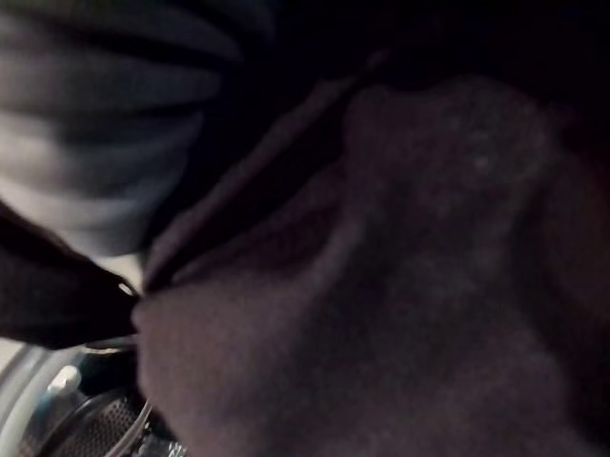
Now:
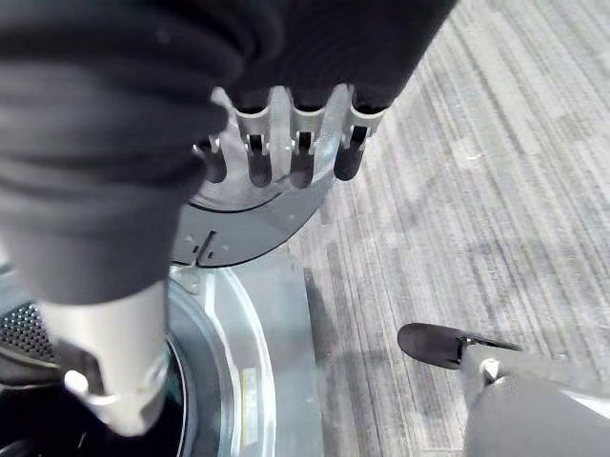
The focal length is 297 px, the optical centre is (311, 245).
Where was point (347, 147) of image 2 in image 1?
moved
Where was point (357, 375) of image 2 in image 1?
hidden
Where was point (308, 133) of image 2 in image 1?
moved
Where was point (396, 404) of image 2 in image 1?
hidden
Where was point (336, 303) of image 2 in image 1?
hidden
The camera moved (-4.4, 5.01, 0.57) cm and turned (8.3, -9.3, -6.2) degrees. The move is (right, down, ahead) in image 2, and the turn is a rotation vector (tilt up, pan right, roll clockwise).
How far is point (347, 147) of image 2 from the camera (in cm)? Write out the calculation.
Same point in image 1: it moved, so can't triangulate
Estimated depth ≈ 17.4 cm
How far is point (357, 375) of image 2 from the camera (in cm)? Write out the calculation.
Same point in image 1: hidden, so can't triangulate
Estimated depth ≈ 42.3 cm
